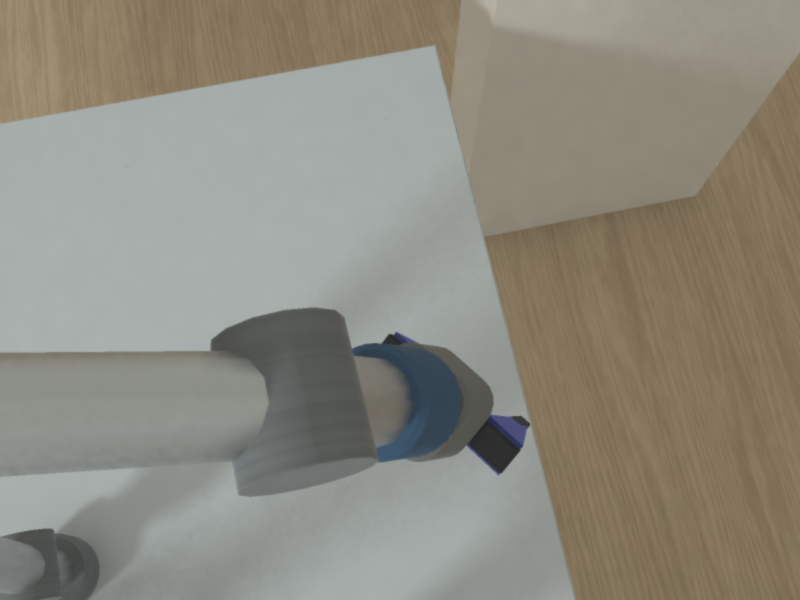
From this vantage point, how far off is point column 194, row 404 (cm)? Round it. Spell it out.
Thirty-one centimetres
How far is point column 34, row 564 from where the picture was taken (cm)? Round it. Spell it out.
Seventy-five centimetres
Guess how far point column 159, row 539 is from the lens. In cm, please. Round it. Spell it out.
Eighty-nine centimetres
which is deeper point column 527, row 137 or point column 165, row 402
Point column 527, row 137
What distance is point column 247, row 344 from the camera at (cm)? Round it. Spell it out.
Thirty-three centimetres
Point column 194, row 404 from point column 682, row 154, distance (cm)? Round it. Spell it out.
One hundred forty-four centimetres
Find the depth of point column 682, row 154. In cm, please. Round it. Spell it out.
One hundred sixty-two centimetres
